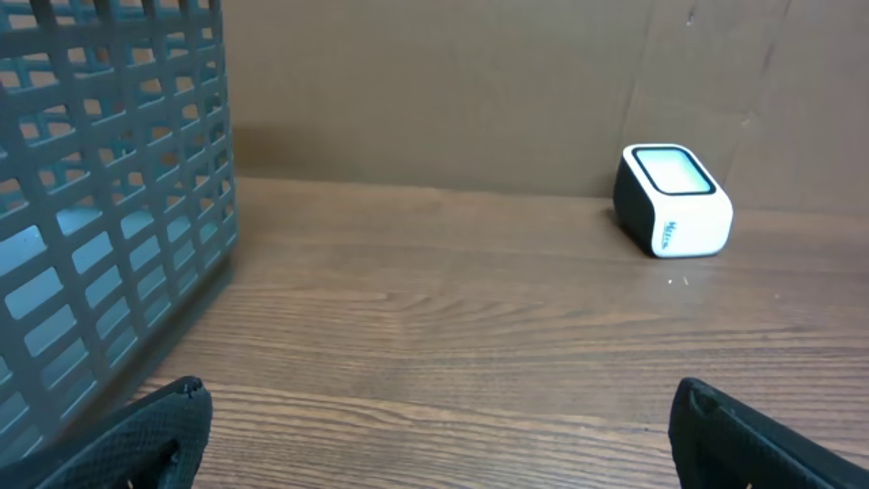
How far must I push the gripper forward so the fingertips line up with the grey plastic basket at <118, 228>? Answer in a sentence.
The axial distance from the jaws to the grey plastic basket at <118, 228> is 0.157 m.

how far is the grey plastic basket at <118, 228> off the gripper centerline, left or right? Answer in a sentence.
To line the gripper up with the grey plastic basket at <118, 228>, it needs to move 0.181 m to the left.

